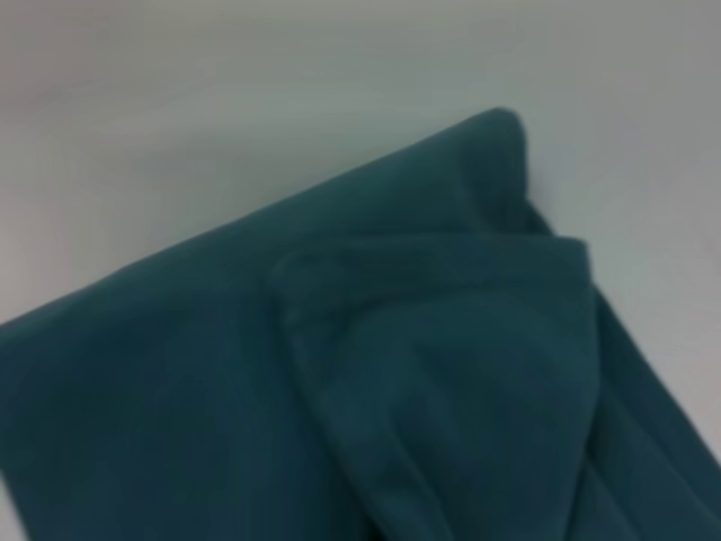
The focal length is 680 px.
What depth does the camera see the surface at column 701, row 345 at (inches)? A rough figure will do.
It's about 13 in away.
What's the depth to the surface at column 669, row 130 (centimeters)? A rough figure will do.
Its depth is about 38 cm.
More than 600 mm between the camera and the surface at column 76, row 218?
no
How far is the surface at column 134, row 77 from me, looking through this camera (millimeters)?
Roughly 294 mm from the viewpoint.
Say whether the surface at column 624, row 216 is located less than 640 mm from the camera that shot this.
yes
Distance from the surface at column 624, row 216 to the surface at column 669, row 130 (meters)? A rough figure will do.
Estimated: 0.08 m.
